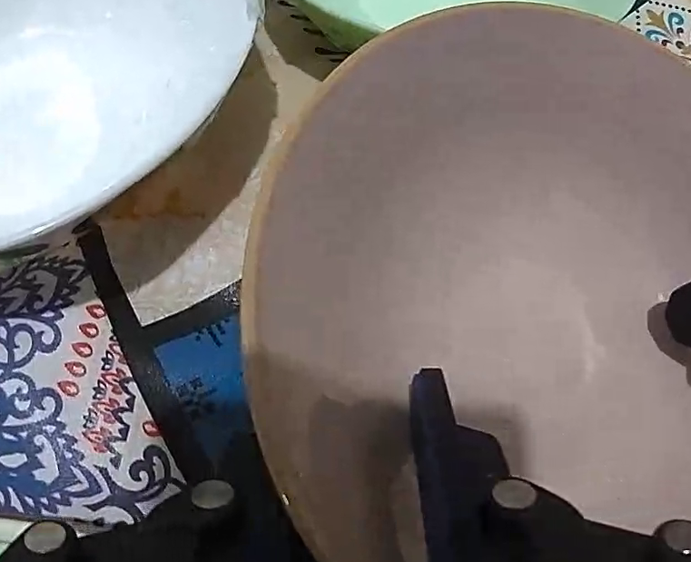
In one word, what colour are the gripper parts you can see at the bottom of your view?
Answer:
Black
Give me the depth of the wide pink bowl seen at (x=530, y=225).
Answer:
145 millimeters.
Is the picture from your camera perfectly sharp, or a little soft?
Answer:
A little soft
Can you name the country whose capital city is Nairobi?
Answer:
Kenya
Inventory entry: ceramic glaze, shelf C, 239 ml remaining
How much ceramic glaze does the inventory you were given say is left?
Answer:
There are 239 ml of ceramic glaze remaining.
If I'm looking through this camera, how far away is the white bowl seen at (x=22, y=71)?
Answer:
161 millimeters.
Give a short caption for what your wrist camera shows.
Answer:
Gripper over bowls on a patterned surface
